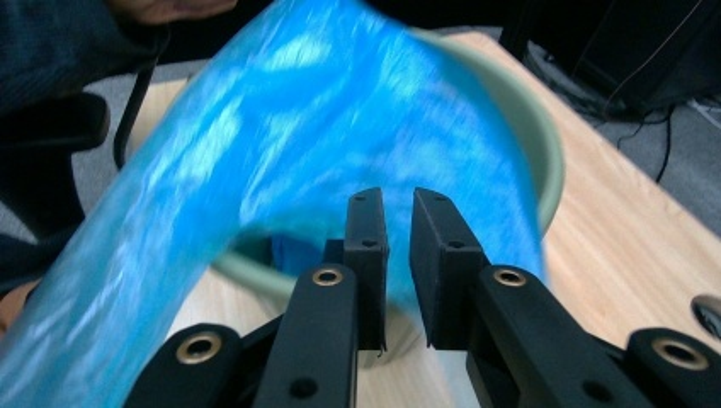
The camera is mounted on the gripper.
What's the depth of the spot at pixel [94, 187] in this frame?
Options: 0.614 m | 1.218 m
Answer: 1.218 m
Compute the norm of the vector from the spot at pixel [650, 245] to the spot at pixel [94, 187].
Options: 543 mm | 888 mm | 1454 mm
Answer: 1454 mm
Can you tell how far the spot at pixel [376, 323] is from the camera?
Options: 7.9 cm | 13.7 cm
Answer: 7.9 cm
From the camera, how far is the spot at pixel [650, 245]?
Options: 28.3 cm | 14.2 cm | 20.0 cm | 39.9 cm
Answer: 39.9 cm
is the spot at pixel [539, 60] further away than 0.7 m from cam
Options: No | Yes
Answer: Yes
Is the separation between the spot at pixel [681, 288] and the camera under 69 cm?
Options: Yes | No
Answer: Yes
